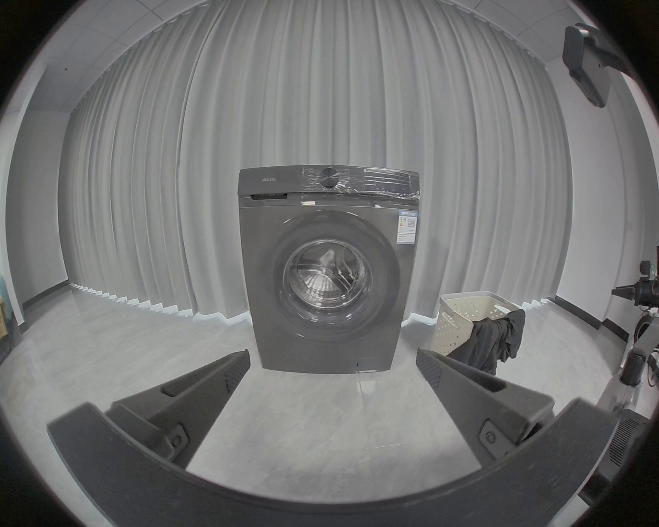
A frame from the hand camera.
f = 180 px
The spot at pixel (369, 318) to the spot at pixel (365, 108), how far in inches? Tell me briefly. It comes to 43.0 inches.
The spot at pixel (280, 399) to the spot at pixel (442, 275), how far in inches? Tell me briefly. It comes to 44.7 inches.
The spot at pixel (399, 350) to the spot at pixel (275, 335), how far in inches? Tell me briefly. It comes to 26.4 inches.
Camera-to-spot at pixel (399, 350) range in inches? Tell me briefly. 35.0 inches from the camera.
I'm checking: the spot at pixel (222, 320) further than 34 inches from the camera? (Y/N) Y.
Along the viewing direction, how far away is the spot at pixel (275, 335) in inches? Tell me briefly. Approximately 26.5 inches.
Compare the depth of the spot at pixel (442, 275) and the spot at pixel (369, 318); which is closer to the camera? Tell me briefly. The spot at pixel (369, 318) sits closer.
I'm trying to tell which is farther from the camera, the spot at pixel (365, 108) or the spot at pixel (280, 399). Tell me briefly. The more distant is the spot at pixel (365, 108).
